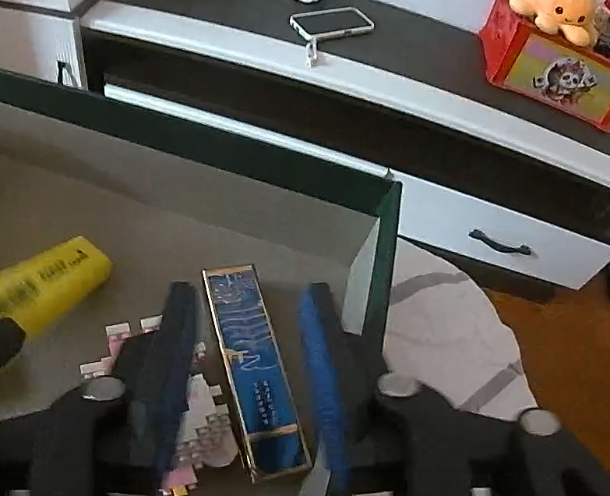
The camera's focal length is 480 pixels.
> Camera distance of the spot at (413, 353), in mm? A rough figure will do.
About 190 mm
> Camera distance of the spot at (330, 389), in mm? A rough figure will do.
About 84 mm
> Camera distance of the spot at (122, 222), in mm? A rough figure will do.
About 193 mm
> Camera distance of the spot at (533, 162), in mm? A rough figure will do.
About 799 mm
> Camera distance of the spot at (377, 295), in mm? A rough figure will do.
About 146 mm
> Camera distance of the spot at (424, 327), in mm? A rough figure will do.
About 198 mm
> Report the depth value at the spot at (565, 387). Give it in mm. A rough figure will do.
About 1014 mm
